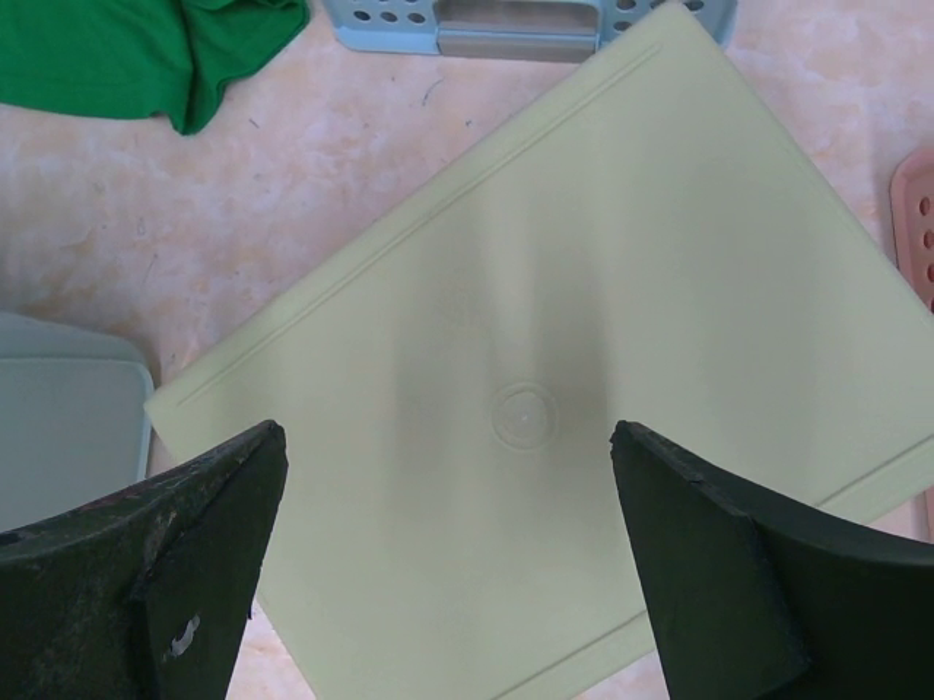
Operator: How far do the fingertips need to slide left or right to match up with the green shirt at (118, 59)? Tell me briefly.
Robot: 19.4cm to the left, approximately.
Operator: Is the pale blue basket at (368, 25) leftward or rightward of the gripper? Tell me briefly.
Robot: Easy: left.
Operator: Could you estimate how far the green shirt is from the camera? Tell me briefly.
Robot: 32.2cm from the camera.
